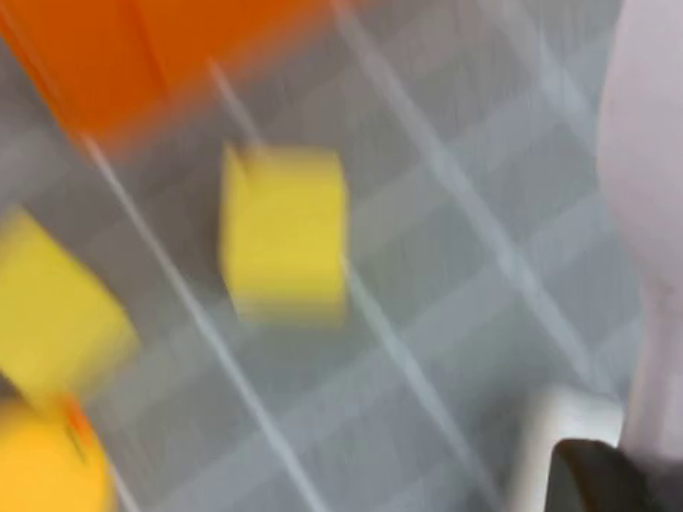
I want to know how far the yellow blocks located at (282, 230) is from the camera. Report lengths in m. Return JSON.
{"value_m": 0.28}
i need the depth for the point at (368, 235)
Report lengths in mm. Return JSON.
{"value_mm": 313}
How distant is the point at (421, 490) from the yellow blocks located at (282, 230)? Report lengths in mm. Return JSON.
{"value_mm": 96}
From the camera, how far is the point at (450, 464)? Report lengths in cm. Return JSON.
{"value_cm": 29}
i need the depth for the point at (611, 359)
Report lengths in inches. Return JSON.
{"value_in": 12}
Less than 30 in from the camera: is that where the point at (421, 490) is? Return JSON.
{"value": true}
